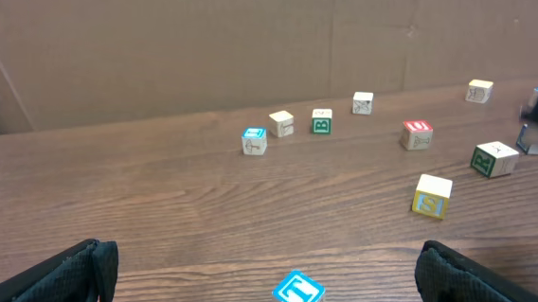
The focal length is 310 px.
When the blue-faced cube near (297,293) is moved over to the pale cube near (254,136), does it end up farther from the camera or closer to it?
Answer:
farther
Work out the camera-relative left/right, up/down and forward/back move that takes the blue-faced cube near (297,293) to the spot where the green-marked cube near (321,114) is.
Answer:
0.076 metres right, 0.164 metres up, 0.266 metres forward
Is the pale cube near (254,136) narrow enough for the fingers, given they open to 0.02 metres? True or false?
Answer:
false
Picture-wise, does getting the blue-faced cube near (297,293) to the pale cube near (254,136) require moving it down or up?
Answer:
up
